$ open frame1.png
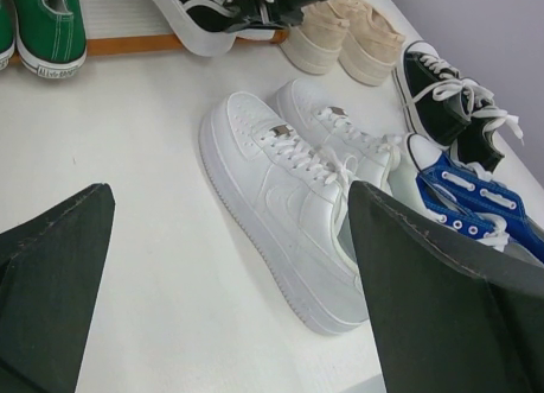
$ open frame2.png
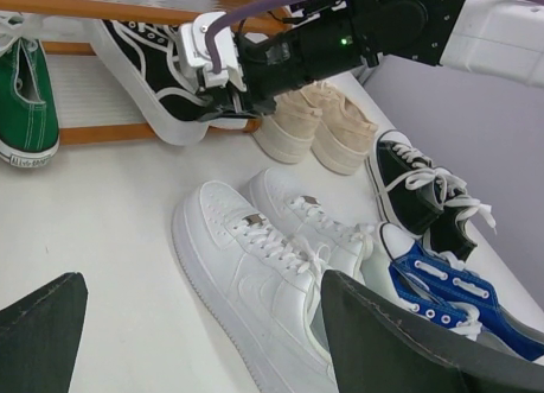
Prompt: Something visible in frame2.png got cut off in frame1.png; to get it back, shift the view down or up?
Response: Up.

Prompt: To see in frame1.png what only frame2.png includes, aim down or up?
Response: Up.

